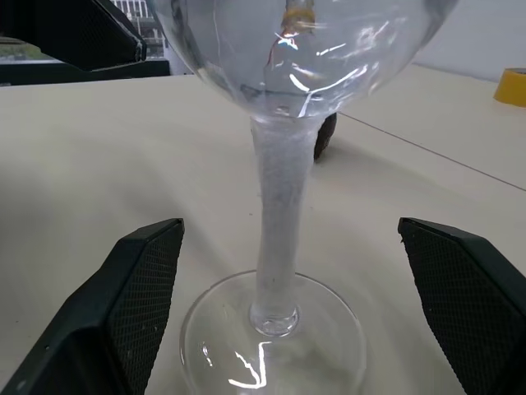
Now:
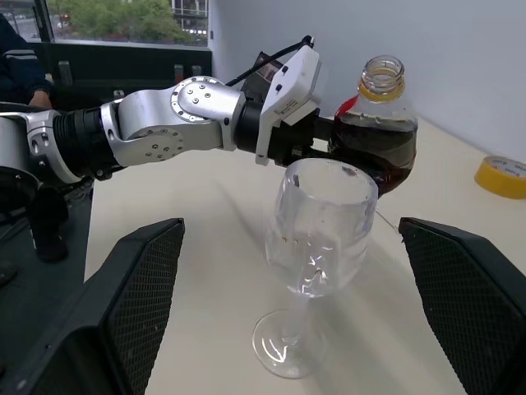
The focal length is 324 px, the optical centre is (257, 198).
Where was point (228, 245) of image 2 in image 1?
[153, 190]
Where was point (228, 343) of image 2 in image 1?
hidden
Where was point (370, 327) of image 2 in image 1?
hidden
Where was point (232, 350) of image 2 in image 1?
hidden
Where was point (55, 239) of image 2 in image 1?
out of view
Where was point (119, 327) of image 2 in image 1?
on the gripper
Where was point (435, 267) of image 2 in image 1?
on the gripper
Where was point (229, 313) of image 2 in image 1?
hidden
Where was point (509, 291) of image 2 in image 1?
on the gripper
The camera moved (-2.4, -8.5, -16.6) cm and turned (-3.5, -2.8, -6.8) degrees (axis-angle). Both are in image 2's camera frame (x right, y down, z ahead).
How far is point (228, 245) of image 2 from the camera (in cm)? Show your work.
Same point in image 1: (153, 190)
Lens distortion: small
With the camera's turn undone = (153, 190) rotated by (3.5, 2.8, 6.8) degrees = (173, 159)
Parallax in y = 159 - 245 = -86 px
Pixels from centre = 159 - 198 = -39 px
Depth = (focal length * move down - pixels from centre * move ahead) / parallax = (324 * (-8.5) - (-39) * (-16.6)) / (-86) = (-2754 - 647.4) / (-86) = -3401.4 / (-86) = 39.6 cm
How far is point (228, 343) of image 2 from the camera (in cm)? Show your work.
Same point in image 1: hidden, so can't triangulate
Depth: about 29.2 cm
